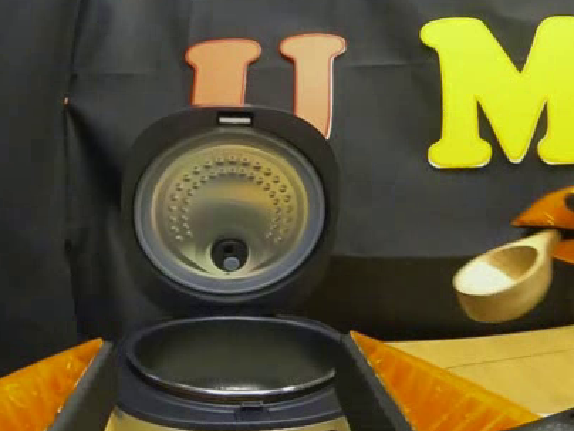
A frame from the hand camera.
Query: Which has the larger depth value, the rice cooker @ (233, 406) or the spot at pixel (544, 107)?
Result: spot at pixel (544, 107)
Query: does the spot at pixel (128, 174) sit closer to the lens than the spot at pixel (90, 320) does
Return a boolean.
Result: true
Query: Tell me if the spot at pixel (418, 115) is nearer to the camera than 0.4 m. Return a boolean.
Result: false
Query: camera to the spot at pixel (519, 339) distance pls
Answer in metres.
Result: 0.698
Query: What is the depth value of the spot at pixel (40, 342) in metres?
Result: 0.811
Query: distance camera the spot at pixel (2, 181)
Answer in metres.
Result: 0.747
